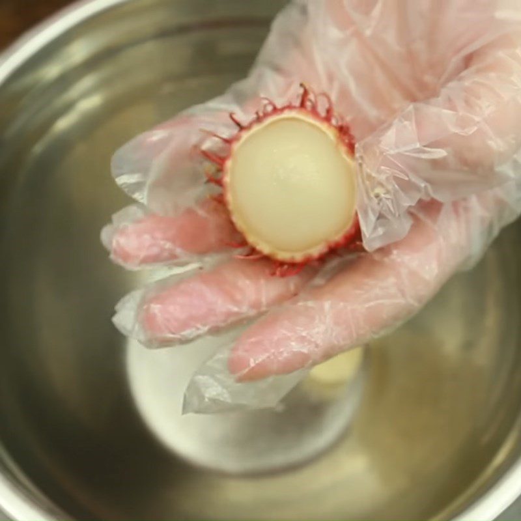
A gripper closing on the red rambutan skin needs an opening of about 0.043 m.
